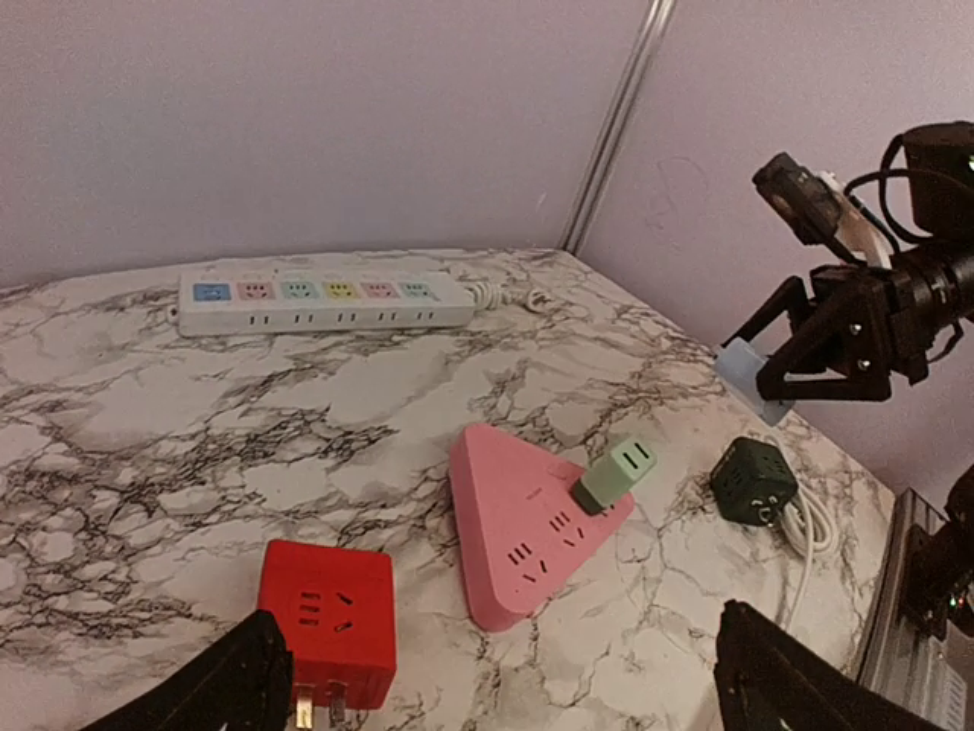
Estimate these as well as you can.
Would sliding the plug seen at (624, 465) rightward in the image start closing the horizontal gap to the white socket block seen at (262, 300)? No.
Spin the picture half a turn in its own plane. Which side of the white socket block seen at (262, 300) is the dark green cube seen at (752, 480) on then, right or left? Left.
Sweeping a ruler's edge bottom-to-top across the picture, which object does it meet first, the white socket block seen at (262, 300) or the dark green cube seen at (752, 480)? The dark green cube.
